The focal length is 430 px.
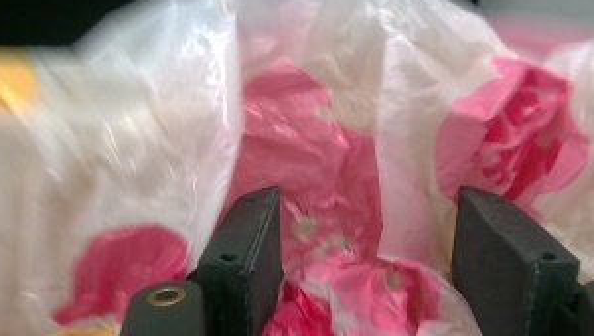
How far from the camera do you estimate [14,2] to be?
0.981 m

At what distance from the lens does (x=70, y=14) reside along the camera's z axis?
105.9cm

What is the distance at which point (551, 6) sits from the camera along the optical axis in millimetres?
1391

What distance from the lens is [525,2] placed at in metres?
1.465

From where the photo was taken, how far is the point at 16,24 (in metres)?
1.008

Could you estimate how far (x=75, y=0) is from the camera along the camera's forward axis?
1047 millimetres
